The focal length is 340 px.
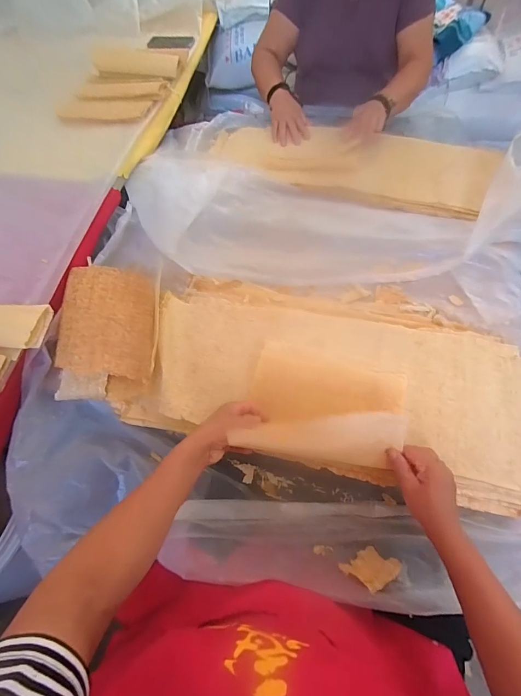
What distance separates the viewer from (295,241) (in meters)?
0.84

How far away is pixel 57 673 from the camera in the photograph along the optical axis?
0.759 ft

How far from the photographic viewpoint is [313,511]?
543 millimetres

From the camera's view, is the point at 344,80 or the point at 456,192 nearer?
the point at 456,192

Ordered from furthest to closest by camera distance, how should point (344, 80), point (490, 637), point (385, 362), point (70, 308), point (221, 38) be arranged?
1. point (221, 38)
2. point (344, 80)
3. point (70, 308)
4. point (385, 362)
5. point (490, 637)

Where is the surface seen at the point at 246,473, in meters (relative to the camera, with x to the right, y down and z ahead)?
(-0.025, 0.225, 0.616)

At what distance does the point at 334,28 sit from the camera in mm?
1006

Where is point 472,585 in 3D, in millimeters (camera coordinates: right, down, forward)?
(239, 266, 386)

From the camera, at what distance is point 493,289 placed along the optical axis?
759mm

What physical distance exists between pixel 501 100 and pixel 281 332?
1.74 metres

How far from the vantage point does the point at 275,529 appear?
532 millimetres

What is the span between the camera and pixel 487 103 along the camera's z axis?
1.56m

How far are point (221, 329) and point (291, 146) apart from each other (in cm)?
65.1

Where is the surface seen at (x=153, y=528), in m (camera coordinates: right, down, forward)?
(-0.129, 0.217, 0.413)

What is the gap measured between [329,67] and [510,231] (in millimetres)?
780

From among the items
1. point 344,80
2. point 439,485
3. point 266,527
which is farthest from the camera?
point 344,80

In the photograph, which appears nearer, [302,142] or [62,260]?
[62,260]

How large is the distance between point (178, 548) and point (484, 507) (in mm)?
464

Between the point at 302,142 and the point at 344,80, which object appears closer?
the point at 302,142

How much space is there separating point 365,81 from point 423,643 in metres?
1.41

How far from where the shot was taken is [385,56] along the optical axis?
3.447 feet

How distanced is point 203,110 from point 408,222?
1.39 metres

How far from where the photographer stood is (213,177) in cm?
87.7
